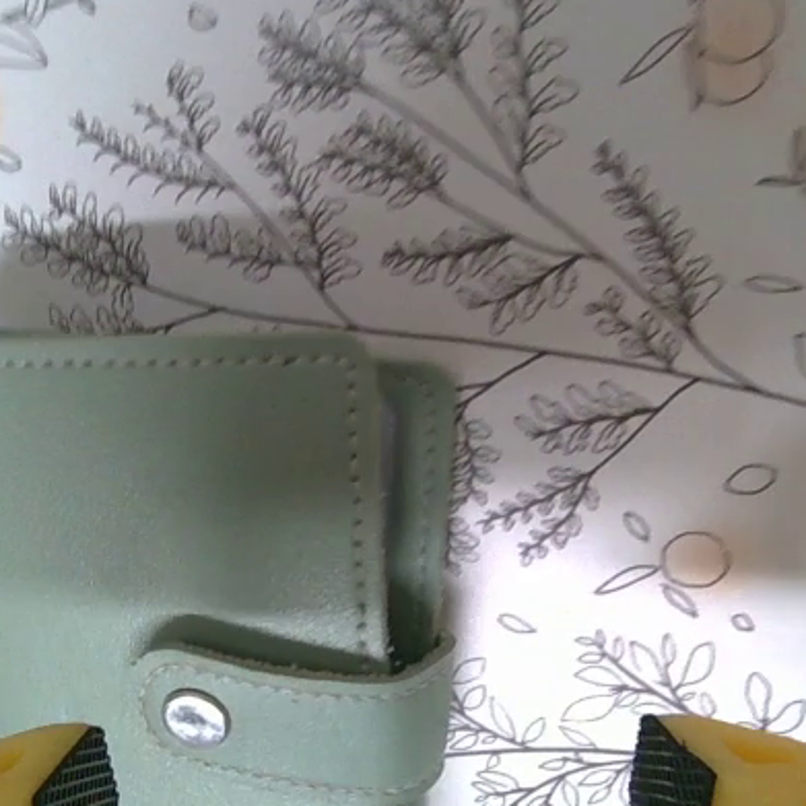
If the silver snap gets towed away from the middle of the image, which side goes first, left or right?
left

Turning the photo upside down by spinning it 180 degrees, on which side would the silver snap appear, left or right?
right

